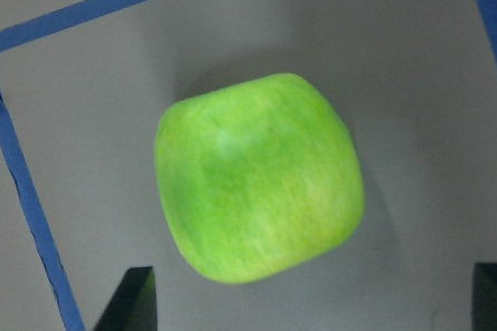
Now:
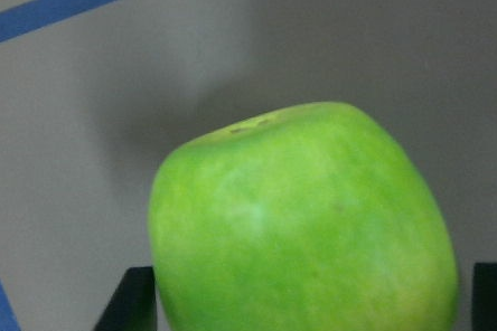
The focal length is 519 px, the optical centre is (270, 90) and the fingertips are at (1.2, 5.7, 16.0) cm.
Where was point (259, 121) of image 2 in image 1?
[232, 84]
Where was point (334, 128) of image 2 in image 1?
[275, 83]
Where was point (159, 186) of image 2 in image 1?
[161, 122]
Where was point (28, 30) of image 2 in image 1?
[78, 23]
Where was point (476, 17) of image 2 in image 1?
[398, 17]
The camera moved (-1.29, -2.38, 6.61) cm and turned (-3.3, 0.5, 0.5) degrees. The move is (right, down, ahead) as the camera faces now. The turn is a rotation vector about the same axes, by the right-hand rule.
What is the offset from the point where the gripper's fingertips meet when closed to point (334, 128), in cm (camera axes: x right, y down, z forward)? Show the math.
Match in image 1: (275, 83)
Lens distortion: small
Without the rotation = (275, 83) rotated by (3.3, -0.5, -0.5) degrees = (270, 53)
Shift in y = 53 - 128 = -75 px
Pixels from centre = 53 - 90 = -37 px
Depth = (focal length * move down - pixels from centre * move ahead) / shift = (519 * (-2.38) - (-37) * 6.61) / (-75) = (-1235.22 - (-244.57)) / (-75) = -990.65 / (-75) = 13.2 cm
Right of the camera = (x - centre x) * depth / focal length = (334 - 270) * 13.2 / 519 = 1.6 cm
Down from the camera = (y - centre y) * depth / focal length = (128 - 90) * 13.2 / 519 = 1.0 cm
Offset = (right, down, depth) - fingertips = (1.6, 1.0, 13.2) - (1.2, 5.7, 16.0) = (0.4, -4.7, -2.8) cm
Would the fingertips close on that exact spot? no
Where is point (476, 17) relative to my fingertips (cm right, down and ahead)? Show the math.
Match in image 1: (398, 17)
Lens distortion: small
Without the rotation = (398, 17) rotated by (3.3, -0.5, -0.5) degrees = (394, -15)
Shift in x = 394 - 476 = -82 px
Pixels from centre = 394 - 270 = 124 px
Depth = (focal length * move right - pixels from centre * move ahead) / shift = (519 * (-1.29) - 124 * 6.61) / (-82) = (-669.51 - 819.64) / (-82) = -1489.15 / (-82) = 18.2 cm
Right of the camera = (x - centre x) * depth / focal length = (476 - 270) * 18.2 / 519 = 7.2 cm
Down from the camera = (y - centre y) * depth / focal length = (17 - 90) * 18.2 / 519 = -2.6 cm
Offset = (right, down, depth) - fingertips = (7.2, -2.6, 18.2) - (1.2, 5.7, 16.0) = (6.0, -8.3, 2.2) cm
Would the fingertips close on that exact spot? no
